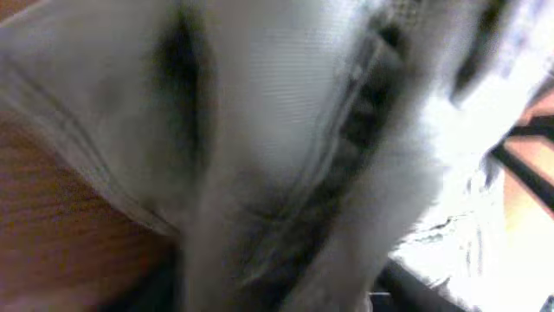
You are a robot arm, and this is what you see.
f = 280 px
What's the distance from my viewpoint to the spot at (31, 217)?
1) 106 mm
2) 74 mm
2)
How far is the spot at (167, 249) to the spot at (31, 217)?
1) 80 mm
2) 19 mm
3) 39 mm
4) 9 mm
3)
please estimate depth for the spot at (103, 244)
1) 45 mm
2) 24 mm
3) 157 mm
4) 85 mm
4)
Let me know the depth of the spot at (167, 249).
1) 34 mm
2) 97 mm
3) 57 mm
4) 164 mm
2)
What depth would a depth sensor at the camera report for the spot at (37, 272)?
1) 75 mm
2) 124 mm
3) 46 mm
1)
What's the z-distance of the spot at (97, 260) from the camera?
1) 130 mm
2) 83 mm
2)
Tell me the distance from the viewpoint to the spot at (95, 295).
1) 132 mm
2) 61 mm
2)
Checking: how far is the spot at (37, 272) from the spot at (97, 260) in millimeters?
14 mm.
